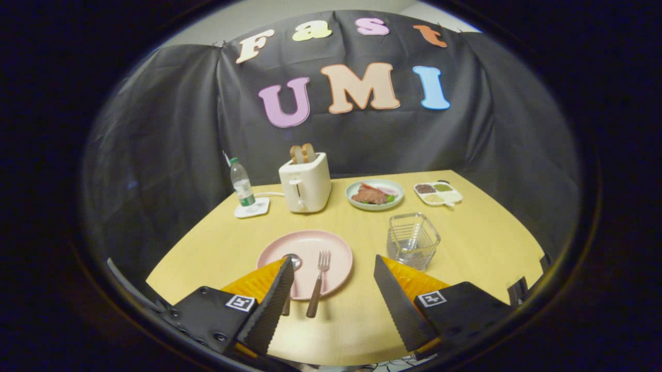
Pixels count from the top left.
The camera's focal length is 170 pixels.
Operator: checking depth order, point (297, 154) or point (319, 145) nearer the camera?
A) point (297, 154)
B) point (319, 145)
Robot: A
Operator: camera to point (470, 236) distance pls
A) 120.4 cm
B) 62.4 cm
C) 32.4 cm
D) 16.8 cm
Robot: C
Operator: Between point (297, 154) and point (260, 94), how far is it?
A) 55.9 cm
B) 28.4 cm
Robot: A
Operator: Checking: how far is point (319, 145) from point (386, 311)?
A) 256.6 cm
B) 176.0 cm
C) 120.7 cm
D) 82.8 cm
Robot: D
